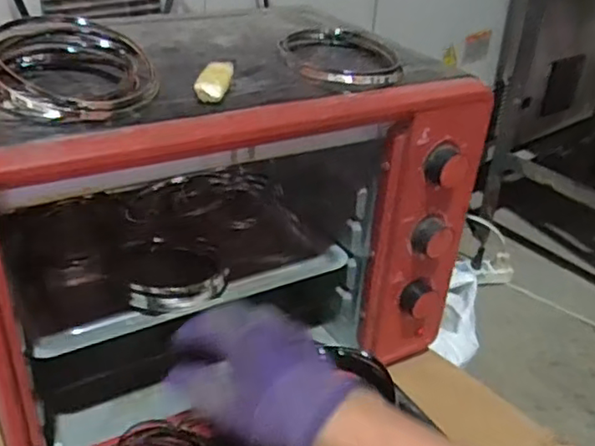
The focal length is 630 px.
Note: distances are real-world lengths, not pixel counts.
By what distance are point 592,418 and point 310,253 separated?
744 millimetres

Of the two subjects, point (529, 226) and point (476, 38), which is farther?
point (529, 226)

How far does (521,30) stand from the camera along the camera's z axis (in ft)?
4.35

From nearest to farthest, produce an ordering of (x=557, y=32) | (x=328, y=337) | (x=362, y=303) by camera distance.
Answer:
(x=362, y=303), (x=328, y=337), (x=557, y=32)

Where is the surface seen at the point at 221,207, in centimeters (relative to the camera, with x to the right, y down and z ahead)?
(-8.4, -1.7, 69.9)

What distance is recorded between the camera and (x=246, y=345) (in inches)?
15.84

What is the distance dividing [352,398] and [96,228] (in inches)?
15.27

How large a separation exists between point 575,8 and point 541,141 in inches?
18.68

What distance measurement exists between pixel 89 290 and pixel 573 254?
1226mm

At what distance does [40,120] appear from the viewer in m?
0.40

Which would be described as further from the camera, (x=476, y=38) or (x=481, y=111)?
(x=476, y=38)

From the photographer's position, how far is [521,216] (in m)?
1.68

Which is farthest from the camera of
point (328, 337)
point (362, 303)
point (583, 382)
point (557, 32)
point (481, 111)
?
point (557, 32)

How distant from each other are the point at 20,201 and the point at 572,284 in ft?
3.98

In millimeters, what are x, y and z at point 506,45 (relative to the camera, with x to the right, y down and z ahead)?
(457, -388, 1369)

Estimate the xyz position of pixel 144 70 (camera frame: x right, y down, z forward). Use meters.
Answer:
(-0.114, -0.113, 0.464)

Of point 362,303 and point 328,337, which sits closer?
point 362,303

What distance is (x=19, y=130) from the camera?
15.37 inches

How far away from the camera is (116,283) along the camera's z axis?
0.58 metres

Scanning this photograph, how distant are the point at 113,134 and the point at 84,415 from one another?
319 millimetres

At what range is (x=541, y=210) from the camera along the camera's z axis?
1.64 m

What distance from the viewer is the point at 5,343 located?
1.387 feet

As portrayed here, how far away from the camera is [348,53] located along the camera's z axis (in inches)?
22.35
